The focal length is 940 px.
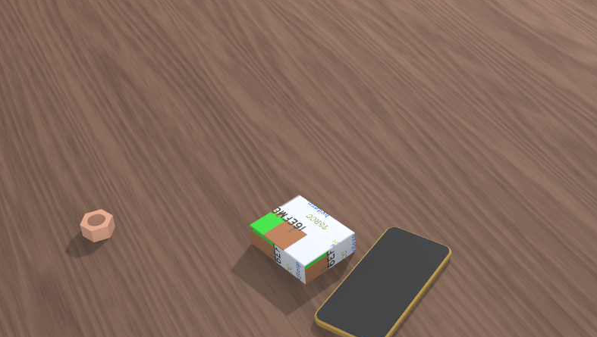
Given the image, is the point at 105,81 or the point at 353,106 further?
the point at 105,81

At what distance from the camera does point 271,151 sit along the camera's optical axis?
115.3 cm

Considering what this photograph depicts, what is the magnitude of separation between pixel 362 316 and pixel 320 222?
12.7cm

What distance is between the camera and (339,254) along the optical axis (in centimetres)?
98.7

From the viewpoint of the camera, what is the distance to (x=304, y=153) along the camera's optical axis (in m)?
1.146

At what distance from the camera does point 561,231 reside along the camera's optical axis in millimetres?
1010

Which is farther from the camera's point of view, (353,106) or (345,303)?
(353,106)

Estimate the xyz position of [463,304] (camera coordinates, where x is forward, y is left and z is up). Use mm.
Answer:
(936, -164, -135)

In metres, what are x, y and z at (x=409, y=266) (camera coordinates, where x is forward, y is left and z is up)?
(0.970, -0.114, -0.102)

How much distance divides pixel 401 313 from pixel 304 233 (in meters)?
0.139

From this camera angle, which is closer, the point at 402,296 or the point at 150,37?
the point at 402,296

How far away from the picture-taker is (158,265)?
1006 mm

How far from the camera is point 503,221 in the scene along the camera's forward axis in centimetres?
102.8

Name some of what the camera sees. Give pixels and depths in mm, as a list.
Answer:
- box [303,238]: 985 mm
- phone [383,288]: 949 mm
- nut [97,226]: 1037 mm

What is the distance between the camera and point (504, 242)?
3.287 feet

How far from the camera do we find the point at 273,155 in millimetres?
1146

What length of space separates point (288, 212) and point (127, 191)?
0.211 metres

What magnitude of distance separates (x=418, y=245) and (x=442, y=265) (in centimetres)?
3.7
